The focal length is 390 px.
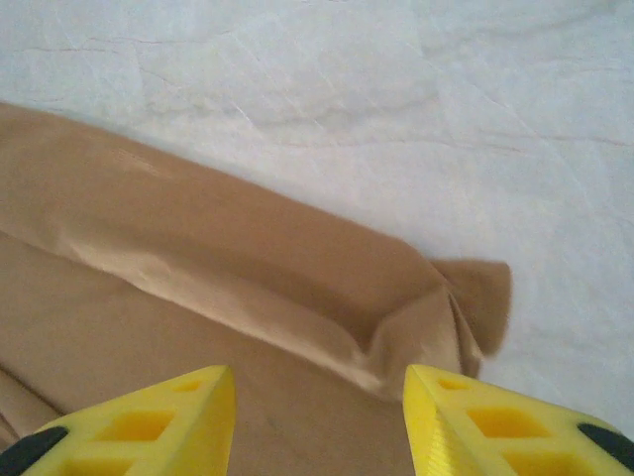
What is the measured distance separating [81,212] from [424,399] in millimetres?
217

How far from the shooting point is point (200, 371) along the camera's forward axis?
0.283 ft

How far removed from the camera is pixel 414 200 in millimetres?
183

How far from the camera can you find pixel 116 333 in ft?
0.70

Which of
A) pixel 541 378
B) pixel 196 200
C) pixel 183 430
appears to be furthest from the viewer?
pixel 196 200

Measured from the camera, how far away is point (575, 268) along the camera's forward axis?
167 millimetres

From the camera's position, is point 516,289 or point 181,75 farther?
point 181,75

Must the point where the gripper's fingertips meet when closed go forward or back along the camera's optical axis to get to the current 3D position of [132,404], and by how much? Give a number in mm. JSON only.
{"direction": "back", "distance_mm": 21}

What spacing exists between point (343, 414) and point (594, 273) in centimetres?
12.8

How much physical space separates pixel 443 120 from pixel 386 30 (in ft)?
0.18

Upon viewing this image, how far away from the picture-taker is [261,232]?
198mm

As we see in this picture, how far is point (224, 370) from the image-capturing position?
0.282ft

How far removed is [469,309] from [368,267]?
49 millimetres

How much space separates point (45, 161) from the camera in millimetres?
229

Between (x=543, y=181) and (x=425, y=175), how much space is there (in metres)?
0.05

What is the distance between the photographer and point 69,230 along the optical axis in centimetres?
22.2

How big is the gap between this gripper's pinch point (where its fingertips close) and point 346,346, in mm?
83

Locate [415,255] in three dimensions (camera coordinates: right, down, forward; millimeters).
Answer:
(48, 7, 181)

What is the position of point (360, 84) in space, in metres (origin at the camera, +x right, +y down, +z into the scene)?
(0.024, -0.076, 0.192)

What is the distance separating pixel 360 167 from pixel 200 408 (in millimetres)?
143

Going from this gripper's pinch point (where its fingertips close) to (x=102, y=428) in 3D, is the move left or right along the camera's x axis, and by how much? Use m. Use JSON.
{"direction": "left", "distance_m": 0.037}

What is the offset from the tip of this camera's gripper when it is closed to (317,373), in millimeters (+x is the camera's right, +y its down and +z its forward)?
(1, 30, 95)

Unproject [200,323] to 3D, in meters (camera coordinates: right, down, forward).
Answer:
(-0.058, 0.044, 0.202)

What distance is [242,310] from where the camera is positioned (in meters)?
0.19

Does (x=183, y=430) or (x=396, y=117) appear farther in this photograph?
(x=396, y=117)

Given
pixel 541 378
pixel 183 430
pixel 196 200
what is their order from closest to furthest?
pixel 183 430
pixel 541 378
pixel 196 200

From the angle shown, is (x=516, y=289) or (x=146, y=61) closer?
(x=516, y=289)
